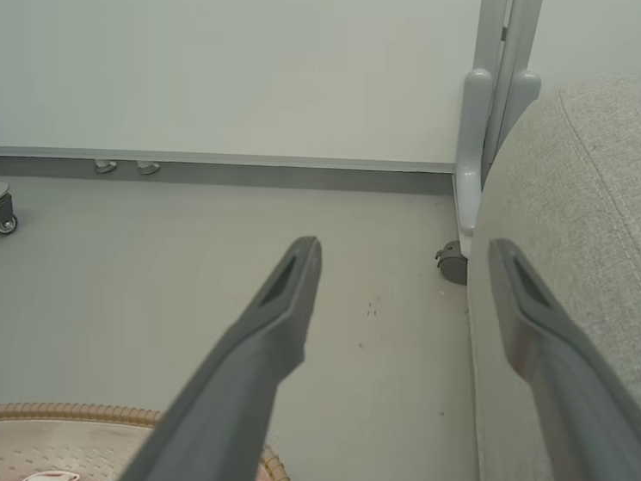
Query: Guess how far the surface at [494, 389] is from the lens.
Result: approx. 27.7 cm
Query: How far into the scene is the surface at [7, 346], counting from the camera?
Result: approx. 60.0 cm
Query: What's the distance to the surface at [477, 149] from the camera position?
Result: approx. 61.9 cm
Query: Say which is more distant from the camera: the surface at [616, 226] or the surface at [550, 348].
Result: the surface at [616, 226]
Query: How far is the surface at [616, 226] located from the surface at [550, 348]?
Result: approx. 16.2 cm
